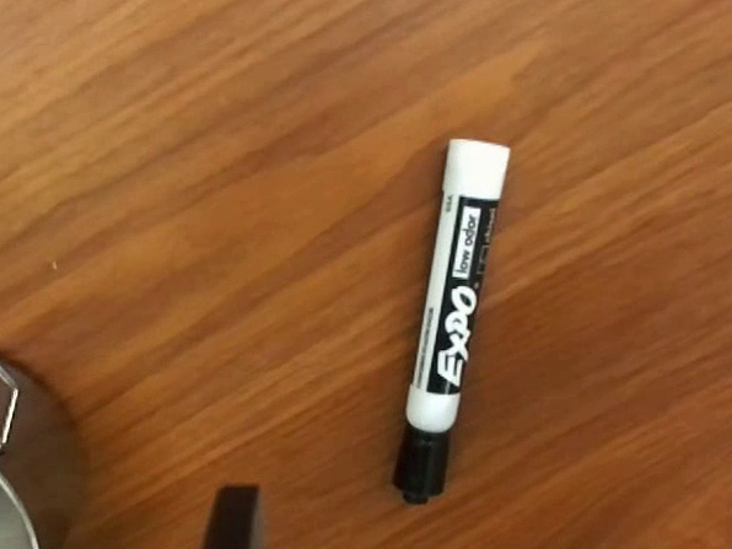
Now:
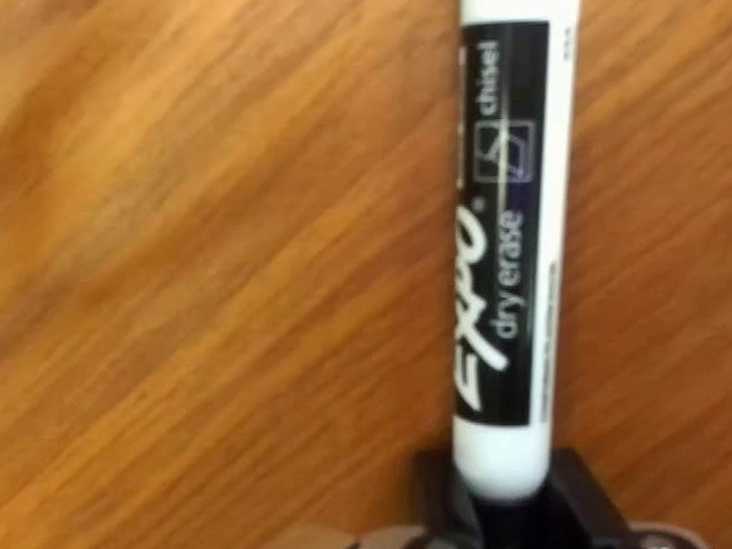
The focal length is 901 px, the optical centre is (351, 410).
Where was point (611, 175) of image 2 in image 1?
[569, 288]
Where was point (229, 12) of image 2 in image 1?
[391, 172]
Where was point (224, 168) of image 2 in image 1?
[369, 249]
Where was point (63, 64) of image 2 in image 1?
[295, 180]
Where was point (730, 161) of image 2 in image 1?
[629, 292]
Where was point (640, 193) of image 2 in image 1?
[582, 300]
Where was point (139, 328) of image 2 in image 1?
[302, 325]
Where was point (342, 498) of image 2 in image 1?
[394, 435]
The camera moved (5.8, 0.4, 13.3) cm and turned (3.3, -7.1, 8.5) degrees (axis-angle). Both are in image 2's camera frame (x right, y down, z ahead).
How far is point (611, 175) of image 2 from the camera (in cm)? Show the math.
Same point in image 1: (569, 288)
Lens distortion: small
Corrected for the turn = (569, 288) rotated by (-3.3, 7.1, -8.5) degrees = (671, 297)
Shift in y = 297 - 175 = 122 px
Pixels from centre = 297 - 410 = -113 px
Depth = (focal length · move down - pixels from centre · move ahead) / shift = (901 · 0.4 - (-113) · 13.3) / 122 = (360.4 - (-1502.9)) / 122 = 1863.3 / 122 = 15.3 cm
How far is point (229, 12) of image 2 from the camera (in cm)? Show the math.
Same point in image 1: (391, 172)
Lens distortion: small
Corrected for the turn = (391, 172) rotated by (-3.3, 7.1, -8.5) degrees = (470, 213)
Shift in x = 470 - 229 = 241 px
Pixels from centre = 470 - 351 = 119 px
Depth = (focal length · move right - pixels from centre · move ahead) / shift = (901 · 5.8 - 119 · 13.3) / 241 = (5225.8 - 1582.7) / 241 = 3643.1 / 241 = 15.1 cm
